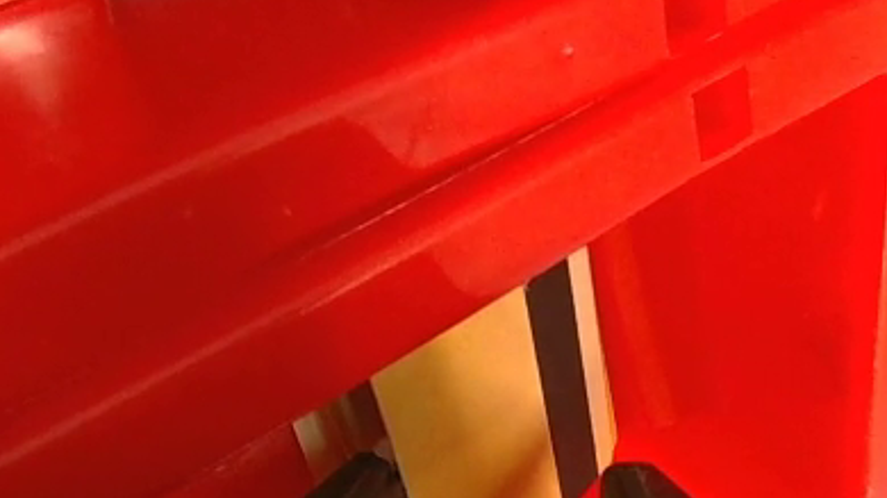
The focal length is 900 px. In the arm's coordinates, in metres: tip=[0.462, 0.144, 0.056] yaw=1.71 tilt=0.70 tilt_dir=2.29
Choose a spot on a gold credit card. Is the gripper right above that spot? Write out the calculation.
Gold credit card: pixel (478, 435)
Where the gripper would land: (502, 466)
Error right in the picture: about -0.008 m
Error up in the picture: about 0.011 m
Picture right, in the arm's axes = (cos(yaw), sin(yaw)) = (cos(1.71), sin(1.71)) = (-0.139, 0.990)
Picture up, in the arm's axes = (-sin(yaw), cos(yaw)) = (-0.990, -0.139)
Move = error right * picture right + error up * picture up = -0.008 * (-0.139, 0.990) + 0.011 * (-0.990, -0.139) = (-0.010, -0.009) m
Target = tip + move = (0.462, 0.144) + (-0.010, -0.009) = (0.452, 0.135) m
Distance to move = sqrt((-0.010)^2 + (-0.009)^2) = 0.013 m
Lined up (within 0.02 m)? 0.013 < 0.02, so yes
